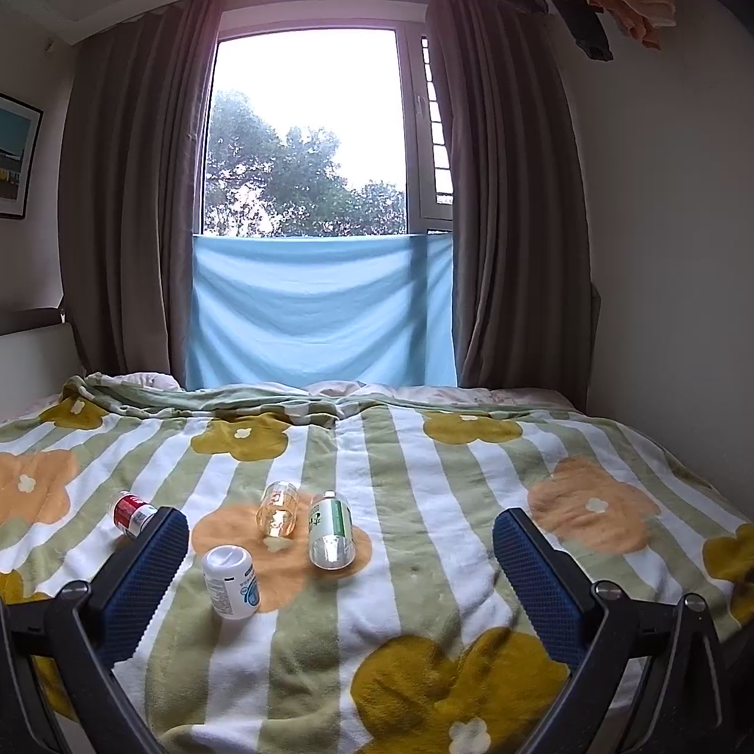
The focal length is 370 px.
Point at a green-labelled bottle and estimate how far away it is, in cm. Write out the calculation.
Pixel: (330, 530)
Endpoints: (308, 531), (352, 531)
Size in the image = 352 - 308 = 44 px
Real size ≈ 5.8 cm
Depth = focal length × real size / size in the image = 370 × 5.8 / 44 = 48.8 cm
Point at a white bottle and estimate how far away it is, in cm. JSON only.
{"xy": [231, 582], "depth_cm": 36.6}
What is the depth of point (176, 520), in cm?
10.8
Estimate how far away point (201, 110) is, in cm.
101.6
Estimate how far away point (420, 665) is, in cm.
30.8
